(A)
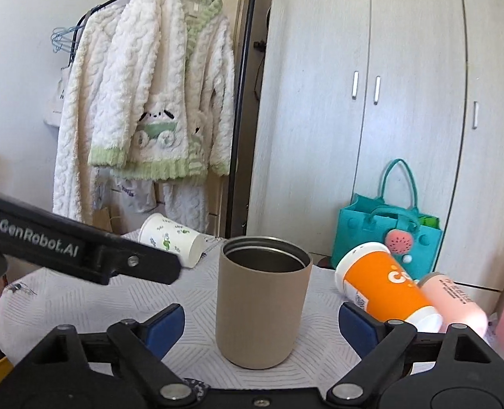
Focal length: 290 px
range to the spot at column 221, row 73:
35.9 inches
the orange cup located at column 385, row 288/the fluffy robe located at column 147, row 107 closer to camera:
The orange cup
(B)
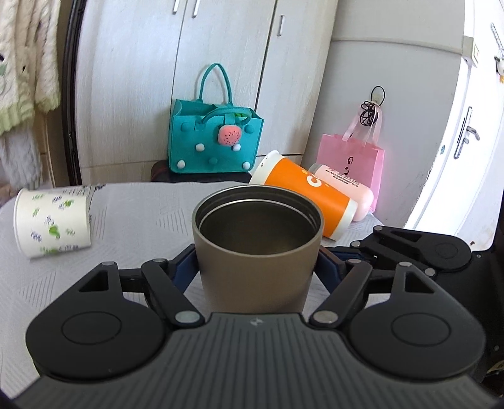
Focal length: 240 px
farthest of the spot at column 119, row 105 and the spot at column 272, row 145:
The spot at column 272, row 145
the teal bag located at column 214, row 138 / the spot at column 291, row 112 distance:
19.7 inches
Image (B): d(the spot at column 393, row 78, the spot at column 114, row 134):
41.1 inches
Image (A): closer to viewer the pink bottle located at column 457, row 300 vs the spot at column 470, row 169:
The pink bottle located at column 457, row 300
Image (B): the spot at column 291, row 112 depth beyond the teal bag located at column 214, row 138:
13.7 inches
